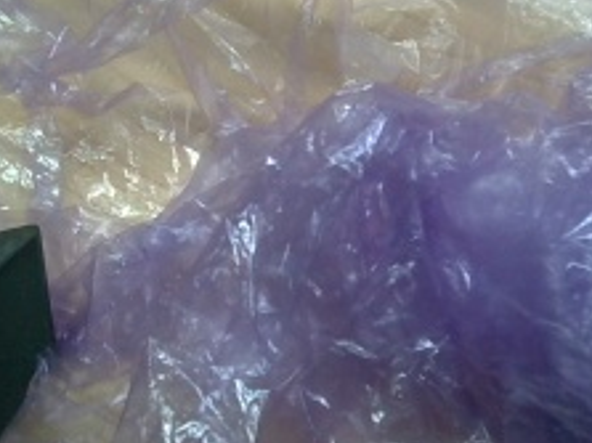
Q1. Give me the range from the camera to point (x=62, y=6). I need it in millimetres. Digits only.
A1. 133

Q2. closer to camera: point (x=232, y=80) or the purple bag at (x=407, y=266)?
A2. purple bag at (x=407, y=266)

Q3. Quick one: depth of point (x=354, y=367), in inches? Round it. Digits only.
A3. 3

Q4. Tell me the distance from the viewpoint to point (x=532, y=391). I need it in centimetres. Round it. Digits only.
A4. 8

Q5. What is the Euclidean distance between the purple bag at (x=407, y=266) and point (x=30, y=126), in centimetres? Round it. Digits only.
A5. 7

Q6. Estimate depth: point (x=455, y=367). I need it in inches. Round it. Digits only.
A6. 3

